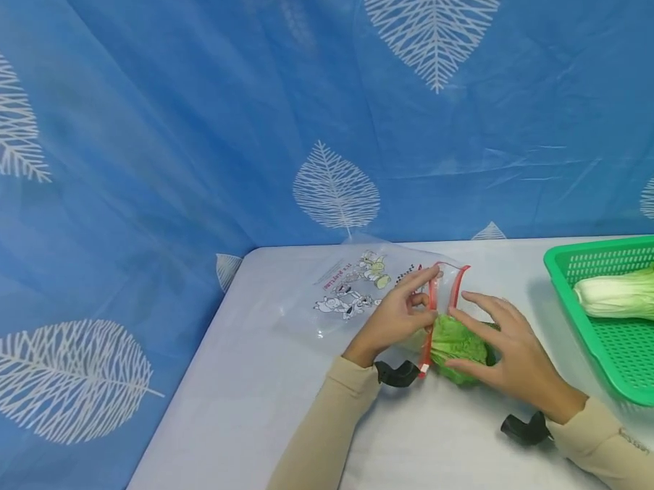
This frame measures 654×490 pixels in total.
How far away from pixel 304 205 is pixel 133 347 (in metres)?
0.38

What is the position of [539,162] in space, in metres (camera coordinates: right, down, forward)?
(0.358, -0.157, 0.531)

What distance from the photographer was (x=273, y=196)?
0.69 meters

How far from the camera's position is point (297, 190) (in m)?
0.66

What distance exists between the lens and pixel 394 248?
67.4 cm

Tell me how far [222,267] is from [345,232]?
272 millimetres

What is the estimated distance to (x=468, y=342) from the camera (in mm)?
447

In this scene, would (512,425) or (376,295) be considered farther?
(376,295)

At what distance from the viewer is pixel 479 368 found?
1.303 feet

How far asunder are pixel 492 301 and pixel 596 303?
0.19m

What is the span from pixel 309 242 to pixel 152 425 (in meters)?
0.44

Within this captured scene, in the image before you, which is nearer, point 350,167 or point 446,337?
point 446,337

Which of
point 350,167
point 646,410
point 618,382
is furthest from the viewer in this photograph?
point 350,167

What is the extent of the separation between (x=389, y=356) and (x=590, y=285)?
12.99 inches

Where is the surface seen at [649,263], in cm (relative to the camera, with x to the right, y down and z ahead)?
(50.4, 3.2, 46.5)

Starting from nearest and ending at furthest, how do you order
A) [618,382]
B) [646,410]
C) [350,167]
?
[618,382]
[646,410]
[350,167]

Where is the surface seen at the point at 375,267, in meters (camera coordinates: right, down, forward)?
(0.090, 0.047, 0.624)

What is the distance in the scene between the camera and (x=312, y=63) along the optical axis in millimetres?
486

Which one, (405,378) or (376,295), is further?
(376,295)

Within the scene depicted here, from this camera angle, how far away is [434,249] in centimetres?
66.0

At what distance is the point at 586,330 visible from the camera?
0.40 meters

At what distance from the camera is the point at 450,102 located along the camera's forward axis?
488 mm

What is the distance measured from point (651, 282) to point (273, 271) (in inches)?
25.98
